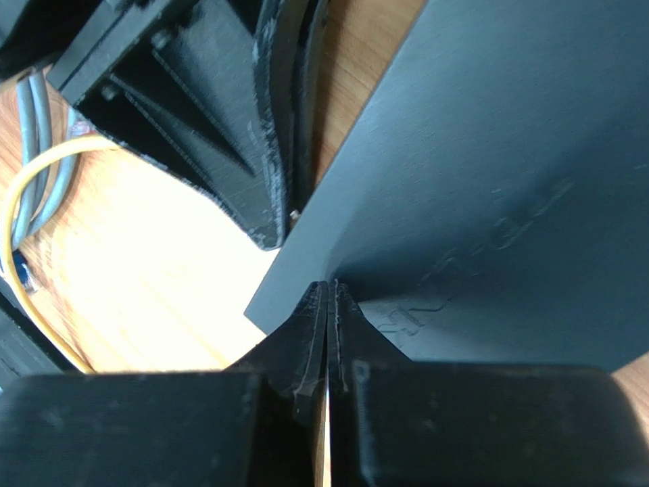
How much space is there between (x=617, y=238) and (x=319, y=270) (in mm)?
90

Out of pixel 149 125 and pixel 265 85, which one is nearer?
pixel 265 85

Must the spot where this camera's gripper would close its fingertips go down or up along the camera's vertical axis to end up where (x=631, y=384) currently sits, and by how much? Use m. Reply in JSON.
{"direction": "down", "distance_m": 0.030}

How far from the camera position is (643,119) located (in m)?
0.098

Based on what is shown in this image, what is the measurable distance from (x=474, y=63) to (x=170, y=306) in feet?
0.674

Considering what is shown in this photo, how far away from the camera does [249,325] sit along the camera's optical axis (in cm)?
22.3

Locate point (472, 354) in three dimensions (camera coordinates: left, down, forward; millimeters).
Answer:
(-49, 37, 143)

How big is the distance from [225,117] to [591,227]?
4.14 inches

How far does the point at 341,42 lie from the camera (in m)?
0.143

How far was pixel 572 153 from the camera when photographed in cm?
10.7

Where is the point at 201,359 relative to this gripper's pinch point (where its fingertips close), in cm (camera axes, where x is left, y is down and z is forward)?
(7.3, 5.1, 10.7)

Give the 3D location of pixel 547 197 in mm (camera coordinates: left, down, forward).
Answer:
(-59, -12, 113)

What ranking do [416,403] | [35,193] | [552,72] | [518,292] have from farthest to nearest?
[35,193] > [518,292] > [552,72] > [416,403]

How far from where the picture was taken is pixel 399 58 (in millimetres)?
113

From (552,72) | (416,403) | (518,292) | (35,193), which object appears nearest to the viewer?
(416,403)

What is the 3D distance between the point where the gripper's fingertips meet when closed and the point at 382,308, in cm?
2.0

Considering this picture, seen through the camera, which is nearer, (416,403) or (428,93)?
(416,403)

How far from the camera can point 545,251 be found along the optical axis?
0.391 ft

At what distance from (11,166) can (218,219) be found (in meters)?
0.164

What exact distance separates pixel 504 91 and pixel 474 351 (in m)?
0.081

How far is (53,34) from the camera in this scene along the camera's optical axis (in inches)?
4.24

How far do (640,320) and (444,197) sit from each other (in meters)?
0.062

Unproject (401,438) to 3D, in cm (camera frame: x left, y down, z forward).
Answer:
(-0.5, 1.4, 3.1)

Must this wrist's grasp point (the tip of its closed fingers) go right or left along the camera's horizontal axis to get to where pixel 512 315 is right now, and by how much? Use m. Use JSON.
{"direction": "right", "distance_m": 0.057}

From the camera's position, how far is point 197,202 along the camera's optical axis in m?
0.205

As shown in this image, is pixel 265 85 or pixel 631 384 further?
pixel 631 384

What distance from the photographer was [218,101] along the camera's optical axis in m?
0.125
